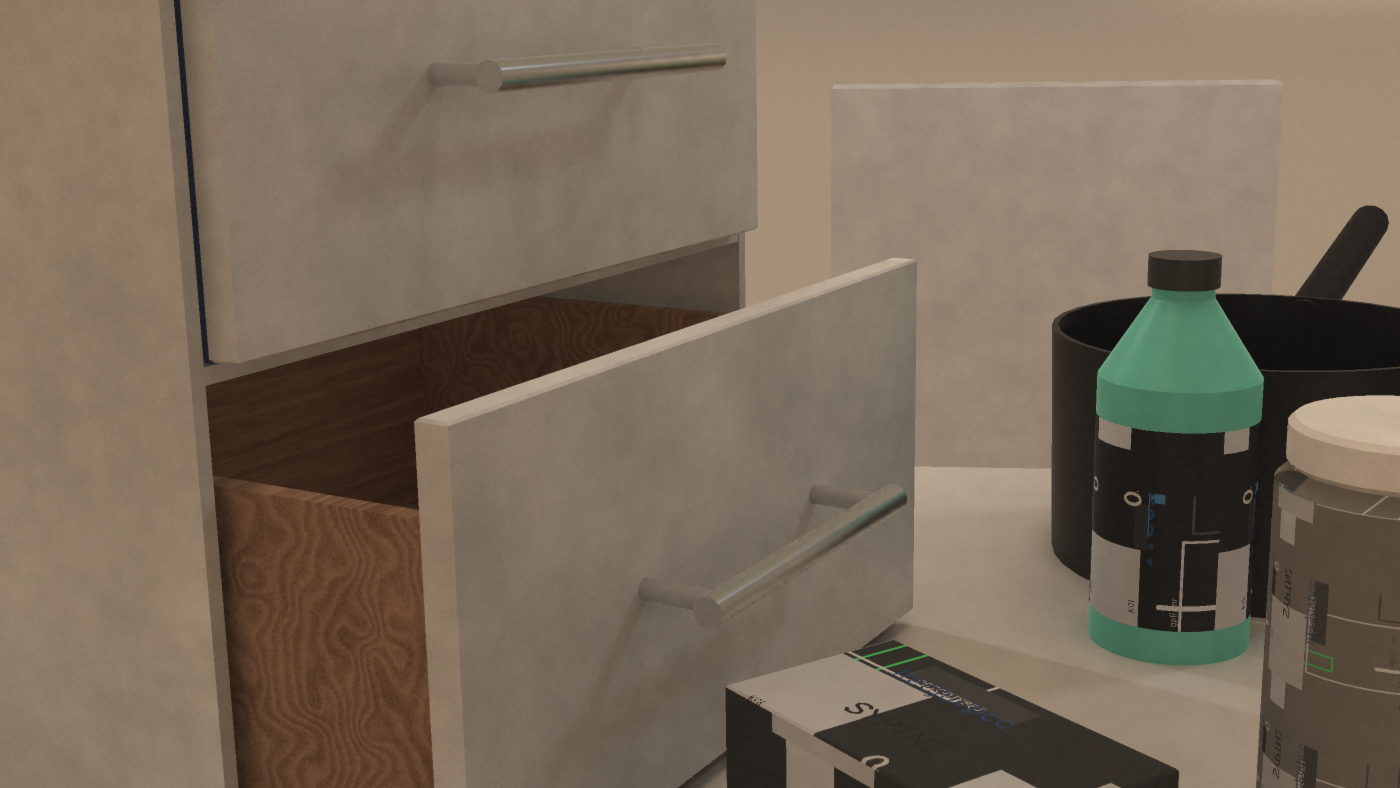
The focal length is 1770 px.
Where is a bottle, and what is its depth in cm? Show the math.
Pixel: (1176, 475)
Endpoints: (1168, 664), (1185, 250)
Size in pixels = sqrt((1185 - 1168)^2 + (664 - 250)^2) = 414 px
Physical size ≈ 17.5 cm
Depth = focal length * physical size / size in pixels = 1770 * 17.5 / 414 = 74.8 cm
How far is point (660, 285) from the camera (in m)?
0.835
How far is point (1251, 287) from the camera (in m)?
2.073
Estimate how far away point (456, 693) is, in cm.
50.9
